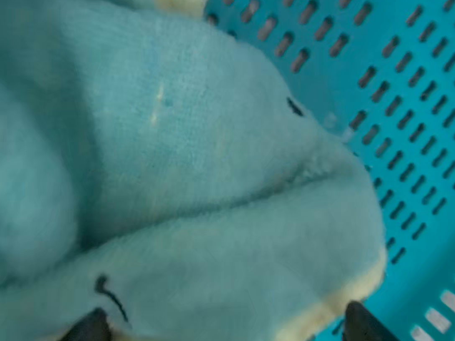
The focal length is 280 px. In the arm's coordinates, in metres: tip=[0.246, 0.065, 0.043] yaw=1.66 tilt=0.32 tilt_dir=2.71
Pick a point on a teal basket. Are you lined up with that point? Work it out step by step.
Teal basket: at (441, 22)
Where the gripper would land: (211, 263)
Gap right in the image ≈ 0.102 m
Gap up in the image ≈ 0.100 m
Image right, in the arm's axes = (cos(yaw), sin(yaw)) = (cos(1.66), sin(1.66)) = (-0.089, 0.996)
Image up, in the arm's axes = (-sin(yaw), cos(yaw)) = (-0.996, -0.089)
Move = gap right × image right + gap up × image up = 0.102 × (-0.089, 0.996) + 0.100 × (-0.996, -0.089) = (-0.109, 0.093) m
Goal = tip + move = (0.246, 0.065) + (-0.109, 0.093) = (0.137, 0.158) m
Distance to move = √((-0.109)² + 0.093²) = 0.143 m
Lined up (within 0.02 m)? 0.143 ≥ 0.02, so no
